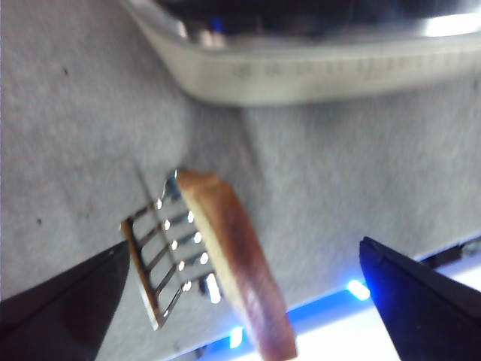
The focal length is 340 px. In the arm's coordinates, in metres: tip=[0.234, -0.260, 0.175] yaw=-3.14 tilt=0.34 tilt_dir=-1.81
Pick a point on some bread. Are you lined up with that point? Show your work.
Bread: at (249, 287)
Going straight down, the gripper lands at: (241, 237)
Offset right in the picture ≈ 0.003 m
Offset up in the picture ≈ -0.022 m
Picture right, in the arm's axes = (cos(yaw), sin(yaw)) = (cos(-3.14), sin(-3.14)) = (-1.000, -0.002)
Picture up, in the arm's axes = (-sin(yaw), cos(yaw)) = (0.002, -1.000)
Move = offset right × picture right + offset up × picture up = 0.003 × (-1.000, -0.002) + (-0.022) × (0.002, -1.000) = (-0.003, 0.022) m
Goal = tip + move = (0.234, -0.260) + (-0.003, 0.022) = (0.231, -0.238) m
Length of the move = √((-0.003)² + 0.022²) = 0.022 m
Lined up (within 0.02 m)? 0.022 ≥ 0.02, so no
